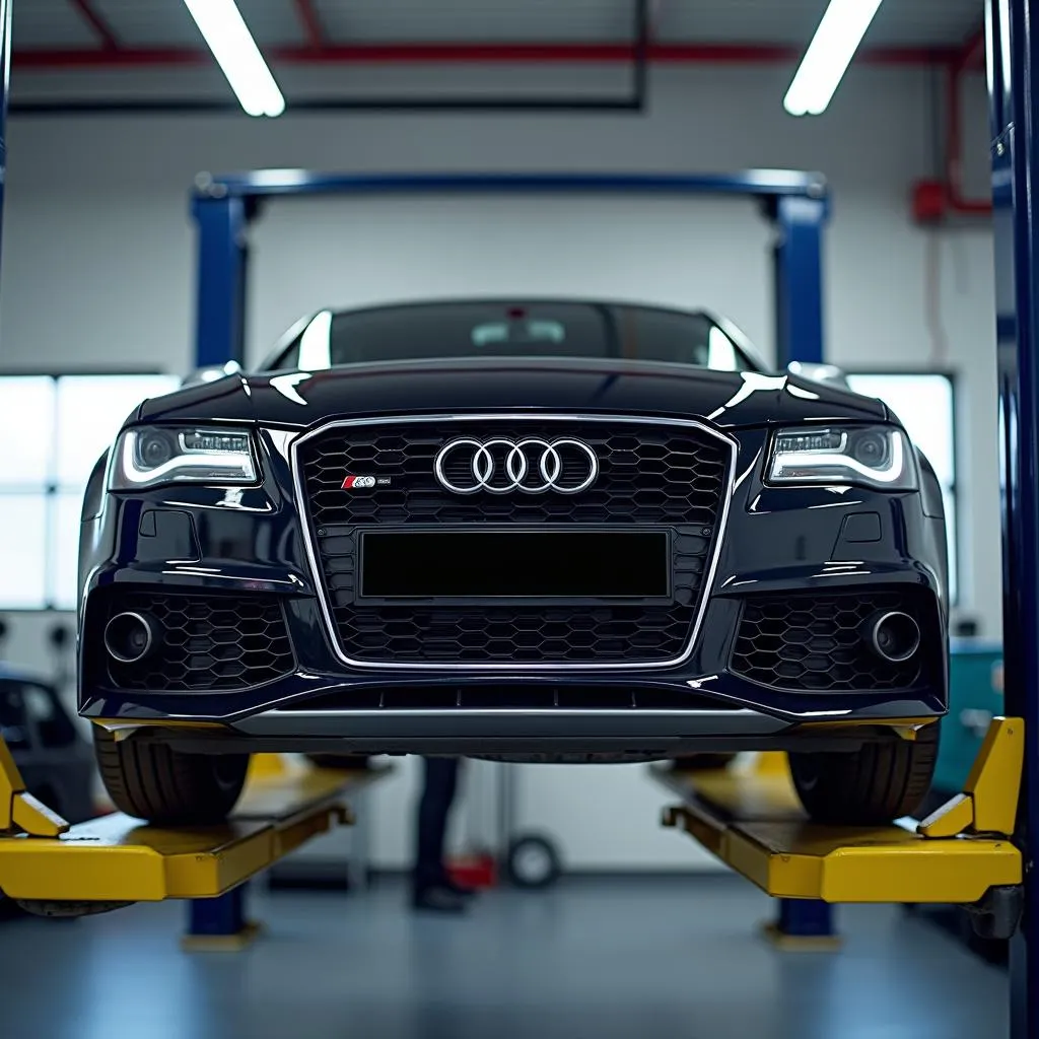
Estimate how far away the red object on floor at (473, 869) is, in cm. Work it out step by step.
Opposite edges: (448, 870), (498, 870)
True span: about 30.0 cm
Apparent span = 498 - 448 = 50 px
Focal length: about 1240 px
Distance = focal length * true span / apparent span = 1240 * 30.0 / 50 = 744.0 cm
